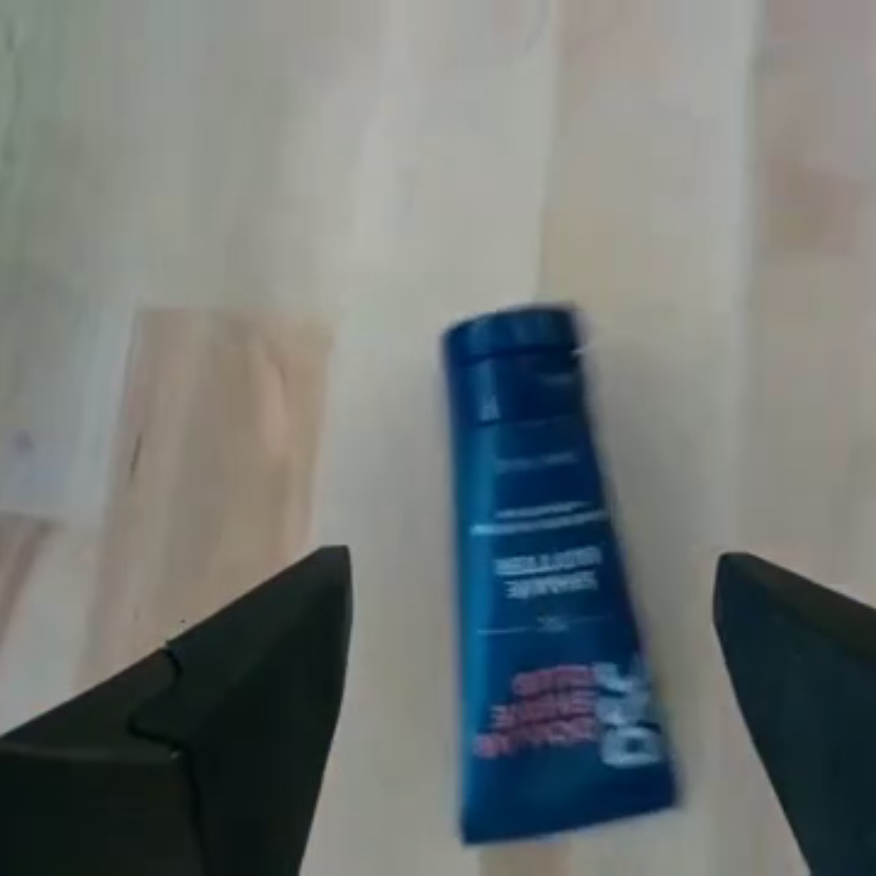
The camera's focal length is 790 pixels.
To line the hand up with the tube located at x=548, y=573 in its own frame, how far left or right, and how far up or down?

Right by 0.3 in and down by 0.9 in

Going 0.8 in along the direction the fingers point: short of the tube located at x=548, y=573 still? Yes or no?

Yes

